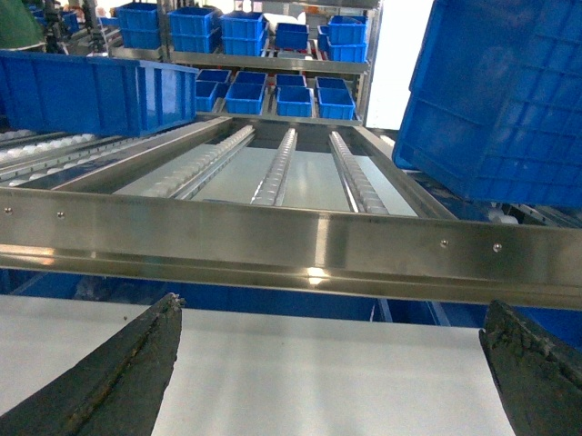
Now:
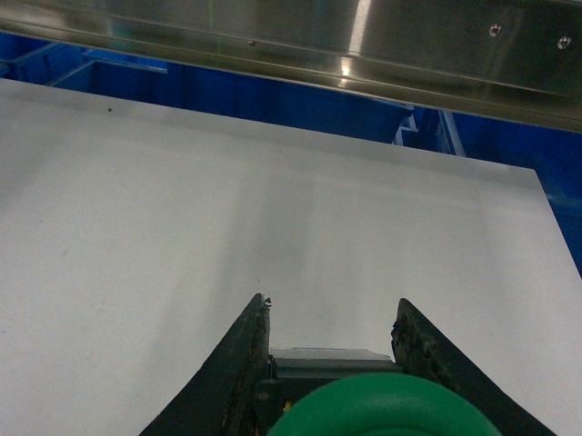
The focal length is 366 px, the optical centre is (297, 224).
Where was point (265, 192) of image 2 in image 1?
[270, 390]
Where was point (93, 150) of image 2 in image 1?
hidden
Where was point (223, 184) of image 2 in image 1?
[231, 387]
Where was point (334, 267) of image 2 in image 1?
out of view
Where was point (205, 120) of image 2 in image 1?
[209, 319]
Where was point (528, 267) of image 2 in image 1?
out of view
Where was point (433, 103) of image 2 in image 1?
[406, 295]
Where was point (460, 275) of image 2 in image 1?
out of view
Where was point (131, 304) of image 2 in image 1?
out of view
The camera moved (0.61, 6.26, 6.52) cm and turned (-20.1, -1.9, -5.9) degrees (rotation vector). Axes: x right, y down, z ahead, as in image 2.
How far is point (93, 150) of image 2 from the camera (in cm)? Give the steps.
In image 1: hidden, so can't triangulate
Depth ≈ 37.0 cm
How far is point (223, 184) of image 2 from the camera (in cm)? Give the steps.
In image 1: (231, 387)
Lens distortion: small
With the camera's turn undone = (231, 387) rotated by (20.1, 1.9, 5.9) degrees = (240, 243)
Parallax in y = 243 - 184 = 59 px
Pixels from centre = 243 - 224 = 19 px
Depth = (focal length × move down - pixels from centre × move ahead) / parallax = (366 × 6.26 - 19 × 6.52) / 59 = (2291.16 - 123.88) / 59 = 2167.28 / 59 = 36.7 cm
